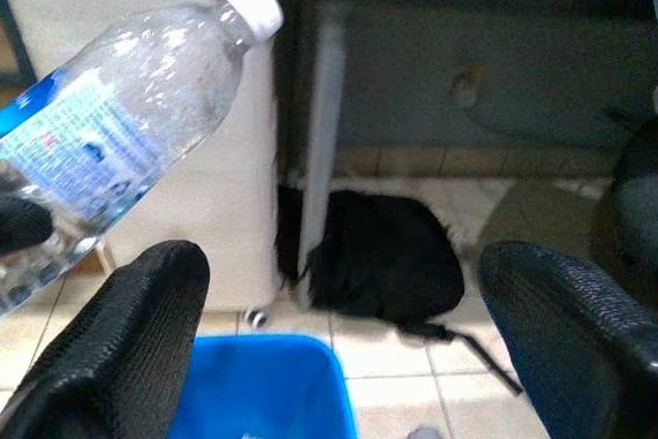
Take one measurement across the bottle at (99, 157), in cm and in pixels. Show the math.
True size: about 5.5 cm
Endpoints: (42, 78), (134, 205)
Size in pixels = sqrt((134 - 42)^2 + (205 - 78)^2) = 157 px
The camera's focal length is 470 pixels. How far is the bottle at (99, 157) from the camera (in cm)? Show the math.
Depth = focal length * true size / size in pixels = 470 * 5.5 / 157 = 16.5 cm
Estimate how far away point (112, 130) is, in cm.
16.4
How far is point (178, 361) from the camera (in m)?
0.081
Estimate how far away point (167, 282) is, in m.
0.078
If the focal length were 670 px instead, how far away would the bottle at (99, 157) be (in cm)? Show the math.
Depth = focal length * true size / size in pixels = 670 * 5.5 / 157 = 23.5 cm
